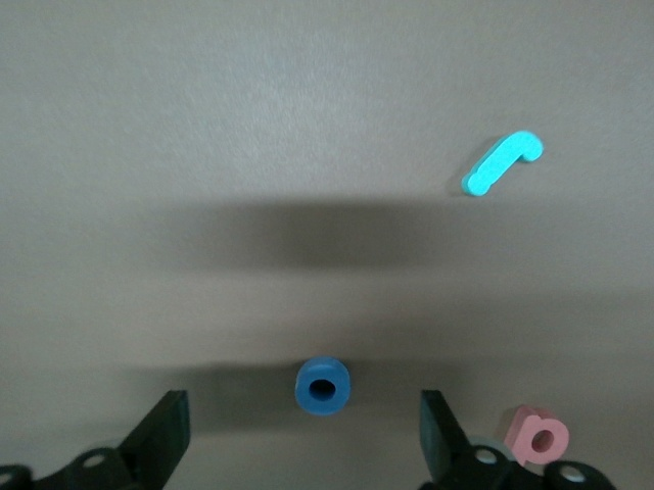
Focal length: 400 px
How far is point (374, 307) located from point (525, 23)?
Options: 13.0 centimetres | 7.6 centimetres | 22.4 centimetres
13.0 centimetres
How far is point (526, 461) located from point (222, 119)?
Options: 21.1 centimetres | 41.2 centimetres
21.1 centimetres
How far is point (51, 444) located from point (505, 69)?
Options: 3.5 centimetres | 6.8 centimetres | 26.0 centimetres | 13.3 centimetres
26.0 centimetres
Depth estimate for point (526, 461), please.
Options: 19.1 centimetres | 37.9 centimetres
19.1 centimetres
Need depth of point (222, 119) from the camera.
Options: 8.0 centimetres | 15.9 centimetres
15.9 centimetres
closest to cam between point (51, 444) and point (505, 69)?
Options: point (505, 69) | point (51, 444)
point (505, 69)
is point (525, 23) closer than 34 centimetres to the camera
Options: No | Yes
Yes
